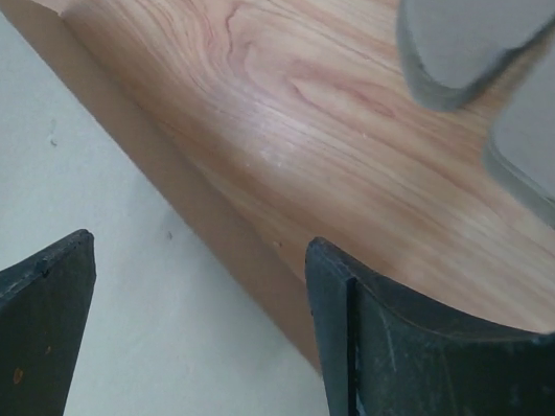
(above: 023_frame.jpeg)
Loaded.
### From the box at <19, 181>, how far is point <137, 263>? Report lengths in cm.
Roughly 7.0 centimetres in a straight line.

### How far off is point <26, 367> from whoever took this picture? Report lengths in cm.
Maybe 9.3 centimetres.

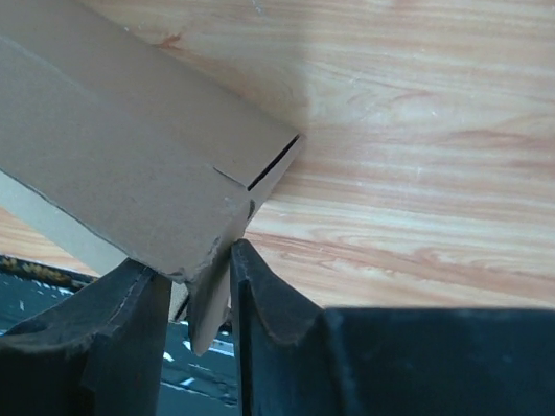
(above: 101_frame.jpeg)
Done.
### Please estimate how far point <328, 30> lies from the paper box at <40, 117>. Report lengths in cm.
Looks like 22.1 centimetres.

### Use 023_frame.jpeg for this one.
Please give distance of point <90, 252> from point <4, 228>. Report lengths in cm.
My estimate is 8.9 centimetres.

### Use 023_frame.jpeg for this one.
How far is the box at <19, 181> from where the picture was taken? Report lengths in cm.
I'd estimate 18.9 centimetres.

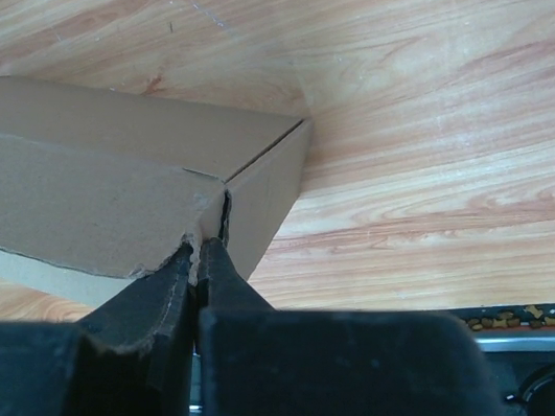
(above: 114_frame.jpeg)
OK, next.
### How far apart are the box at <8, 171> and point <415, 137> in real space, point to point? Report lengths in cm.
Around 24.5 centimetres.

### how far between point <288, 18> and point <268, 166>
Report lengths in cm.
Around 14.7 centimetres.

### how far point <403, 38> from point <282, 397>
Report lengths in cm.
Around 29.6 centimetres, point to point.

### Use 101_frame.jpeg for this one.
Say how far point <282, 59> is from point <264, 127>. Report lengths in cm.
Roughly 6.0 centimetres in a straight line.

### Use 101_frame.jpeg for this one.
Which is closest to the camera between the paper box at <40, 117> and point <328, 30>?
the paper box at <40, 117>

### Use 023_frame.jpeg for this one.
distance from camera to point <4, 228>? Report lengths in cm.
It's about 19.7 centimetres away.

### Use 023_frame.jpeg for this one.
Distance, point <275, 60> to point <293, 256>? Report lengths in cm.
Roughly 9.2 centimetres.

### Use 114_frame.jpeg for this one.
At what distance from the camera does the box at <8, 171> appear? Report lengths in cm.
The camera is 16.1 centimetres from the box at <8, 171>.

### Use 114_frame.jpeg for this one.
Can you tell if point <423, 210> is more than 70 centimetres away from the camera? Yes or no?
No

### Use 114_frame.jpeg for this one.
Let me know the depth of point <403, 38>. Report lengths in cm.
I'd estimate 29.0 centimetres.

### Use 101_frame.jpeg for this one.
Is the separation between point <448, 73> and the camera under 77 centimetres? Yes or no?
Yes

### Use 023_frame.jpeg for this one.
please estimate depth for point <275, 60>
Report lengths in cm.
Around 20.5 centimetres.

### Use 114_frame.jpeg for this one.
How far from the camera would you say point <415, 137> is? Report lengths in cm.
30.7 centimetres from the camera.

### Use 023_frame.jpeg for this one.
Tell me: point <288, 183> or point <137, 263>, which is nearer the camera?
Point <137, 263>, I think.

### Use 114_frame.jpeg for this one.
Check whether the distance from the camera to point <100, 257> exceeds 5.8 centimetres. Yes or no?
Yes

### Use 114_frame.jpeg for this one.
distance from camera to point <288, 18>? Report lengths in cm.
About 29.9 centimetres from the camera.

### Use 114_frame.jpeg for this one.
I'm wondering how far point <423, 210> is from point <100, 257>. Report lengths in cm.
Roughly 24.6 centimetres in a straight line.

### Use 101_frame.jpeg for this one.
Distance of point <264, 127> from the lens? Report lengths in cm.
Depth: 29.5 centimetres.

